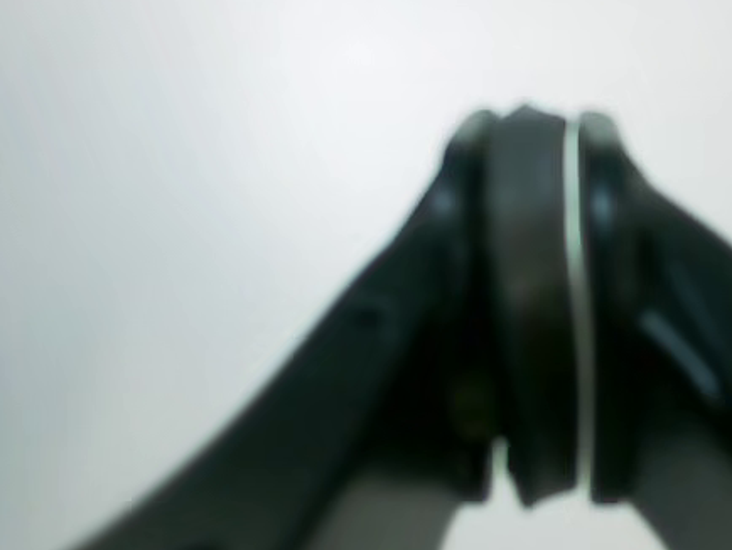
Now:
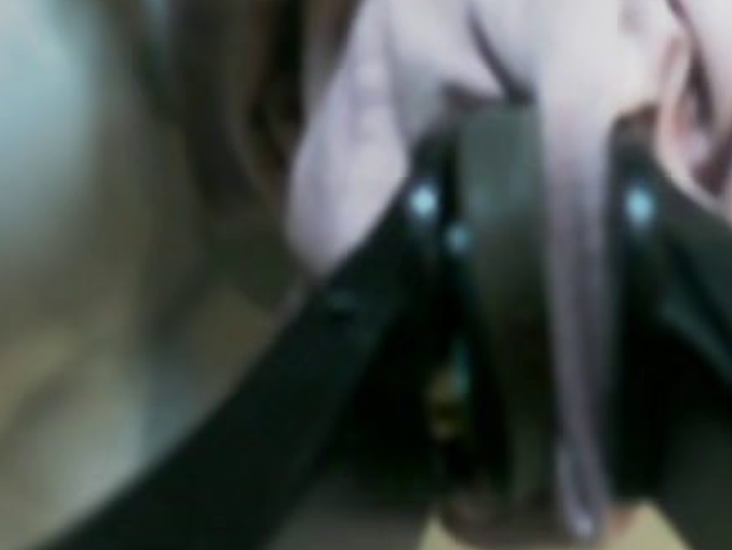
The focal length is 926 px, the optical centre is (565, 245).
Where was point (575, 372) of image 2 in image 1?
moved
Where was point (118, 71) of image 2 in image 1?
out of view
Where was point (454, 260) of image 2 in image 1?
on the gripper
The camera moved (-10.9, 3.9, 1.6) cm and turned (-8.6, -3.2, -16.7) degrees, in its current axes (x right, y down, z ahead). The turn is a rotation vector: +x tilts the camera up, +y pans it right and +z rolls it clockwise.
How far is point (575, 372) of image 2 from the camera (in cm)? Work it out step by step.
Same point in image 1: it moved, so can't triangulate
Depth by eye ≈ 10.1 cm
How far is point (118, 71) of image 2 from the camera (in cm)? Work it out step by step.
Same point in image 1: out of view, so can't triangulate
Depth by eye ≈ 21.6 cm
